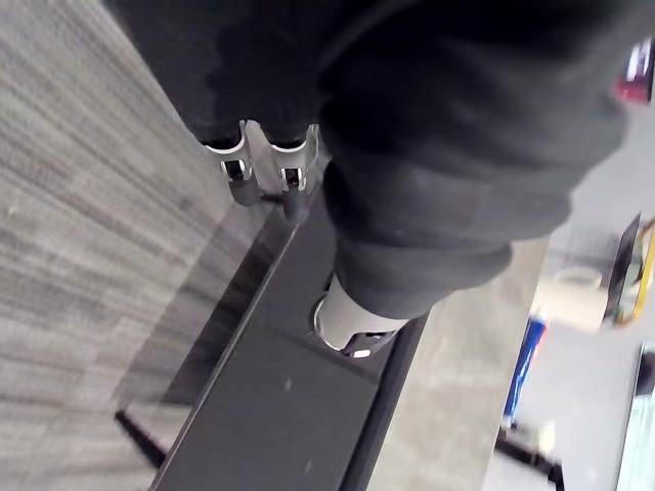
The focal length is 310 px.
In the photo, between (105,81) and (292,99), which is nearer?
(292,99)

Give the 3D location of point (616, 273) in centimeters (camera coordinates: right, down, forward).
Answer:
(75.8, 4.6, 83.9)

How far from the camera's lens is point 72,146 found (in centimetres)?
54.4

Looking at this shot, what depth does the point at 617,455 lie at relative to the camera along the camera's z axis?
2.299 feet

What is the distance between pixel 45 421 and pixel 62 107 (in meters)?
0.608

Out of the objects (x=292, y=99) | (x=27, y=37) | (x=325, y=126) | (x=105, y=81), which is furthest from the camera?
(x=105, y=81)

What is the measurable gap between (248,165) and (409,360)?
45.2 centimetres

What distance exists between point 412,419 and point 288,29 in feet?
1.692

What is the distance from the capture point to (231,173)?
14.5cm

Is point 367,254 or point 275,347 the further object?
point 275,347

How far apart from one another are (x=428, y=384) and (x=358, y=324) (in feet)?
1.406

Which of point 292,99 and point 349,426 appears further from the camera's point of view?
point 349,426

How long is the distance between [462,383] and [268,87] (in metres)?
0.495

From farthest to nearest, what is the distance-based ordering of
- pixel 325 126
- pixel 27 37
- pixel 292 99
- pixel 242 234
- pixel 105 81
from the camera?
pixel 242 234, pixel 105 81, pixel 27 37, pixel 292 99, pixel 325 126

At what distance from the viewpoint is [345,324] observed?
4.69 inches

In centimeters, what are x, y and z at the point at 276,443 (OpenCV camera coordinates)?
(-10.1, 31.7, 52.5)

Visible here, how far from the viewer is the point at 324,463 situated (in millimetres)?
484

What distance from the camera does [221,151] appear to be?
0.428 ft

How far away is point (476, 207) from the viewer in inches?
2.52

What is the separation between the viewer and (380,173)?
6.1cm

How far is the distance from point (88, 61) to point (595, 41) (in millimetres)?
741

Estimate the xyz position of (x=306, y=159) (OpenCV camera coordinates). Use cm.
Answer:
(-1.3, -4.2, 13.4)

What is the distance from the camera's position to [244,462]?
530 millimetres
